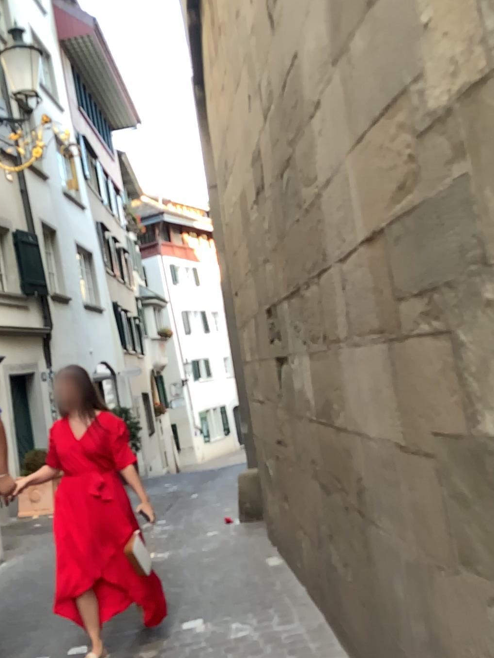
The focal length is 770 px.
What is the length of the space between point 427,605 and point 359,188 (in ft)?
3.88

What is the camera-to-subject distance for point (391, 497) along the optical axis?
94.7 inches

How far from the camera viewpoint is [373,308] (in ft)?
7.61

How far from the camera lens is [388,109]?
193 centimetres

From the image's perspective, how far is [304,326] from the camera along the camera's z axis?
3.45 m

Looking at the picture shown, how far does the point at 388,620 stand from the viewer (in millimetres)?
2571

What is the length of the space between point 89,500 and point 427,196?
9.68 ft

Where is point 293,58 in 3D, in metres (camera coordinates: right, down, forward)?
(0.18, -1.04, 2.90)

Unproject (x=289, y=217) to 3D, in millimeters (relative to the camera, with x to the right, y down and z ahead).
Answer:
(194, -504, 3462)

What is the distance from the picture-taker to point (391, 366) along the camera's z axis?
2.21 meters

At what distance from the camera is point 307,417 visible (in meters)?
3.67

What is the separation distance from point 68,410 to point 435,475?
268cm

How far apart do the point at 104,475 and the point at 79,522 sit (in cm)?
28

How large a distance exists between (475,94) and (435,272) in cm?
45

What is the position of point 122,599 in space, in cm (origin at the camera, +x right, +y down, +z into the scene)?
(-67, 145, 419)

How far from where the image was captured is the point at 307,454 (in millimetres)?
3793

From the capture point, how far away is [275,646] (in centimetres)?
367
